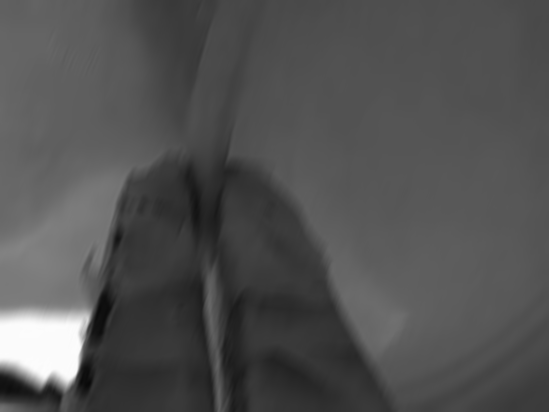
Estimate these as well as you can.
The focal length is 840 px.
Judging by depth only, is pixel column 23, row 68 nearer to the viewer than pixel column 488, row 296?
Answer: yes
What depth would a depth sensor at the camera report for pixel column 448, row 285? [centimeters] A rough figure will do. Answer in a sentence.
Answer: The z-distance from the camera to pixel column 448, row 285 is 22 cm.
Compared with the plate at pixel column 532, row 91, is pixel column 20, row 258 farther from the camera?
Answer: no
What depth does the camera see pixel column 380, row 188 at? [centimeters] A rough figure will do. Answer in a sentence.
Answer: The z-distance from the camera to pixel column 380, row 188 is 19 cm.
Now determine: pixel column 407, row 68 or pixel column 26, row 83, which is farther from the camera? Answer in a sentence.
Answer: Of the pair pixel column 407, row 68 and pixel column 26, row 83, the one farther out is pixel column 407, row 68.
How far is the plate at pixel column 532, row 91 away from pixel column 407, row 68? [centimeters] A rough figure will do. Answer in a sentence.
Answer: distance from the plate at pixel column 532, row 91 to pixel column 407, row 68 is roughly 4 cm
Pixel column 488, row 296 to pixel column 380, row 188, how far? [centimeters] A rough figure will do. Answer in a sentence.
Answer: A string stretched from pixel column 488, row 296 to pixel column 380, row 188 would measure 5 cm.
